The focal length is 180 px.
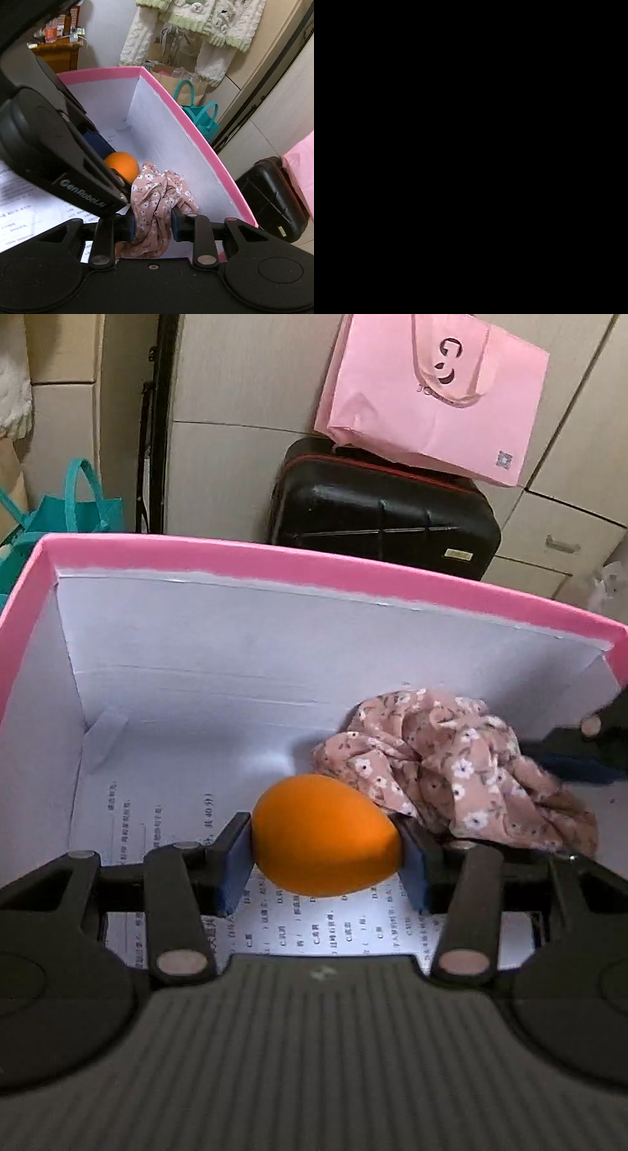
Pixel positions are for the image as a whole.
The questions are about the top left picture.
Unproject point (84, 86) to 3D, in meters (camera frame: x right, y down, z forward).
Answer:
(-0.078, -0.078, 0.175)

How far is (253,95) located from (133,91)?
1.647 feet

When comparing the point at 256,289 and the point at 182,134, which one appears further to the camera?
the point at 182,134

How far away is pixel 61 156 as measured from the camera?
64 mm

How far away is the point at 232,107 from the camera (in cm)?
98.2

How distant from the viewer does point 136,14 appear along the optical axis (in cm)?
58.9

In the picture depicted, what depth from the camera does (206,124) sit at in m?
0.914

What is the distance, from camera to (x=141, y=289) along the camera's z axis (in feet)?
0.134

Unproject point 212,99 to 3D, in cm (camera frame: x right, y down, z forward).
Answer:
(35.6, -37.1, 107.9)

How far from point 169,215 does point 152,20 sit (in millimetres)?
782

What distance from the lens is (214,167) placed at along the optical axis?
0.493ft

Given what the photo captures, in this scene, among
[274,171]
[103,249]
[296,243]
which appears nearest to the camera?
[103,249]

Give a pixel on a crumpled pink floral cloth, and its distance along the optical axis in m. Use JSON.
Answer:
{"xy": [156, 205], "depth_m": 0.126}

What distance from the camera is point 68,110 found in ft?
0.451

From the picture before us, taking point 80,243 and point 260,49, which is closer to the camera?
point 80,243

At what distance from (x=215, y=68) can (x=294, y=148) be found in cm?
62.2

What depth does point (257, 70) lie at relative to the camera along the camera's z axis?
0.762 meters

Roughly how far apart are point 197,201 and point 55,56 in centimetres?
98.1
